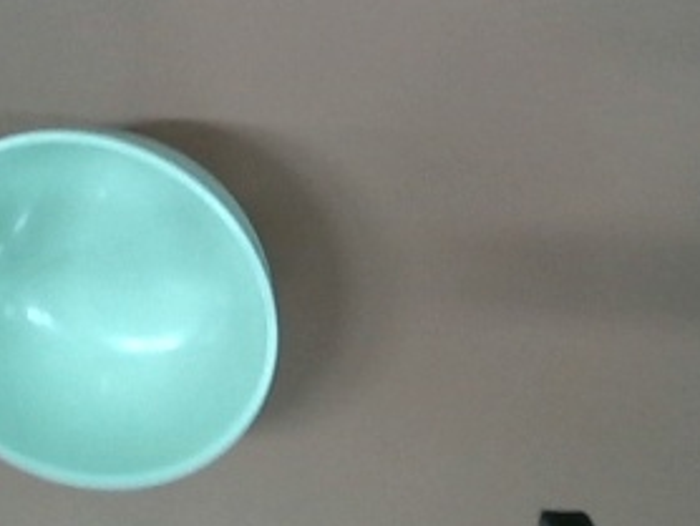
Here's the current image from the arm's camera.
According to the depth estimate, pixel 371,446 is 409mm from the camera.
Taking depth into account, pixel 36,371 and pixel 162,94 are 120mm apart.
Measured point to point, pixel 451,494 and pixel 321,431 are 60mm apart.
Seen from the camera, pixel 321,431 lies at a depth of 409mm.
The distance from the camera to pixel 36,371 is 382mm.
